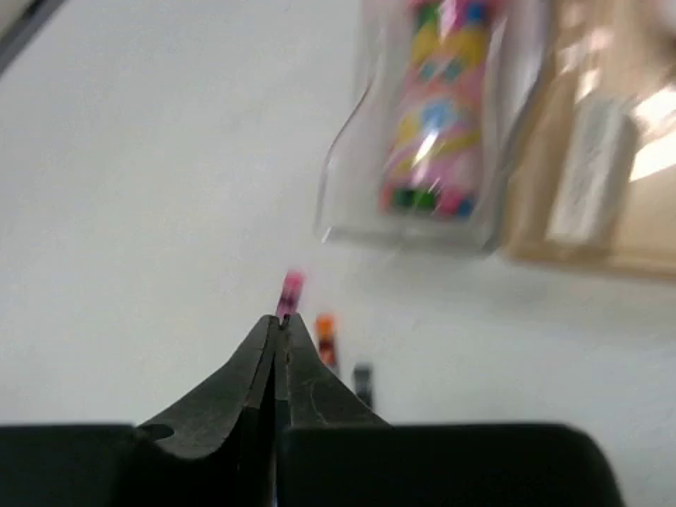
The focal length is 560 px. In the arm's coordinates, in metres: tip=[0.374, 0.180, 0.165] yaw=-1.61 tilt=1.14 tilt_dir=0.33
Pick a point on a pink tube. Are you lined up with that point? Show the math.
Pink tube: pixel (440, 124)
Spot straight below the gripper: (475, 325)
Gap right in the picture ≈ 0.009 m (measured parallel to the ground, though from here the point appears left of the landing spot)
Gap up in the picture ≈ 0.080 m
Picture right, in the arm's axes = (cos(yaw), sin(yaw)) = (cos(-1.61), sin(-1.61)) = (-0.039, -0.999)
Picture up, in the arm's axes = (-sin(yaw), cos(yaw)) = (0.999, -0.039)
Move = gap right · picture right + gap up · picture up = 0.009 · (-0.039, -0.999) + 0.080 · (0.999, -0.039) = (0.080, -0.012) m
Target = tip + move = (0.374, 0.180) + (0.080, -0.012) = (0.454, 0.168) m
Length of the move = √(0.080² + (-0.012)²) = 0.081 m
Lined up (within 0.02 m)? 0.081 ≥ 0.02, so no
